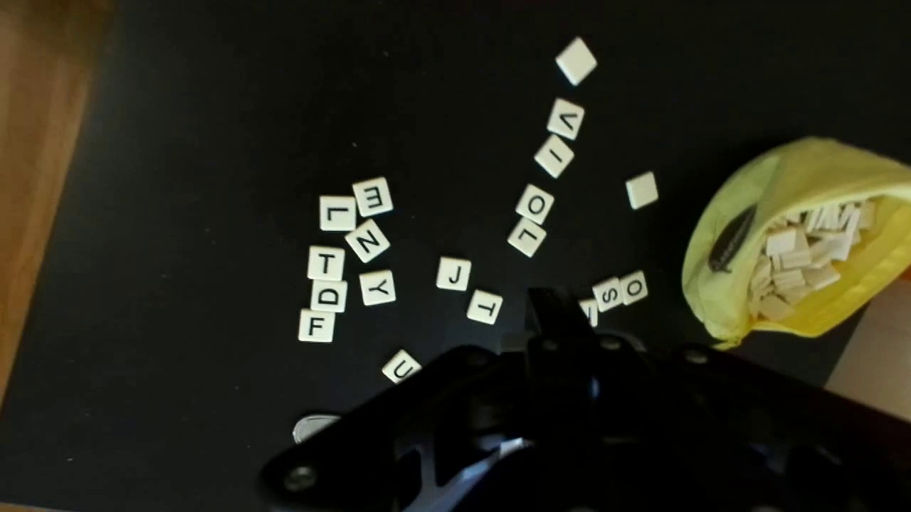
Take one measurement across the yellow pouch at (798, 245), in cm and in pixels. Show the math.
Actual size ≈ 13.3 cm
Opposite edges: (785, 145), (811, 336)
Size in the image = sqrt((811 - 785)^2 + (336 - 145)^2) = 193 px
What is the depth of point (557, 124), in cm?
31.6
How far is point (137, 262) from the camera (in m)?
0.275
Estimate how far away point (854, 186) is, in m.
0.307
